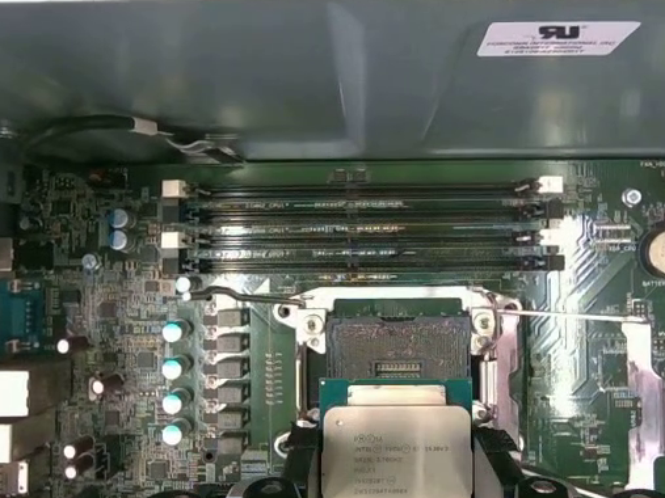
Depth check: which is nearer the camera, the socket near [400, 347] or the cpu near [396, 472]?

cpu

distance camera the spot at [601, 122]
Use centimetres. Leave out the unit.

16.9

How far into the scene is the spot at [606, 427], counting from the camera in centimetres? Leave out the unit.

20.9

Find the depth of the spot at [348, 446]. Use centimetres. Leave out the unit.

15.1

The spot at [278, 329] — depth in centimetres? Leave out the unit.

22.0

